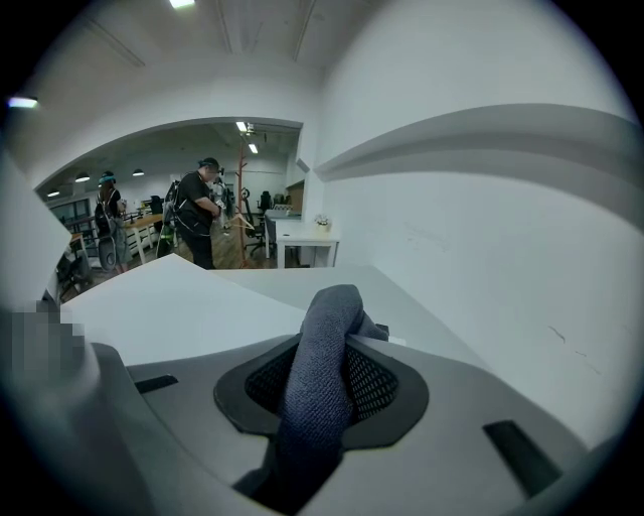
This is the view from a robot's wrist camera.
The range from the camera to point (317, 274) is 775 millimetres.
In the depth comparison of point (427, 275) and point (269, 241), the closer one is point (427, 275).
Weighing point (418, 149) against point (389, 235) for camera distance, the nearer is point (418, 149).
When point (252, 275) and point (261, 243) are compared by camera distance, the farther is point (261, 243).
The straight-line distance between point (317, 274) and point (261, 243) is 2370 millimetres.
